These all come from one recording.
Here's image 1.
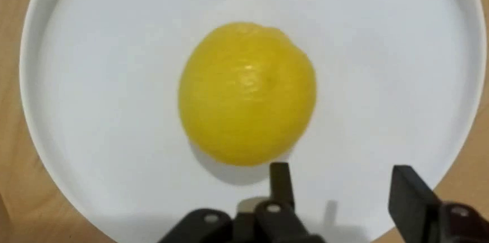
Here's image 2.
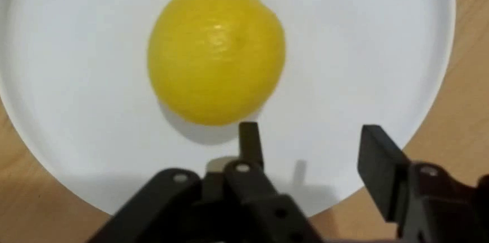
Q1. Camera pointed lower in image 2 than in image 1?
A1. Yes

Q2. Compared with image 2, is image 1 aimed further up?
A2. Yes

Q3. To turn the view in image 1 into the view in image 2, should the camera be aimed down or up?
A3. Down

